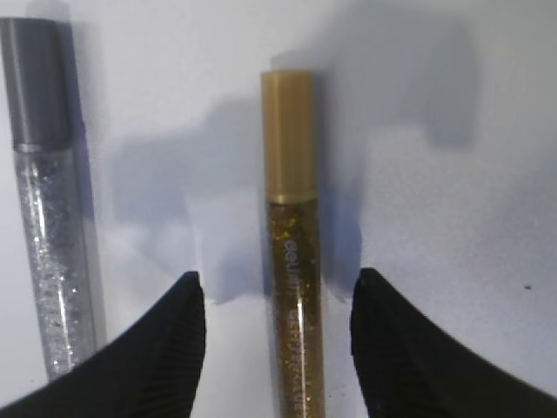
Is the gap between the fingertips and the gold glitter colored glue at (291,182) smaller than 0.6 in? no
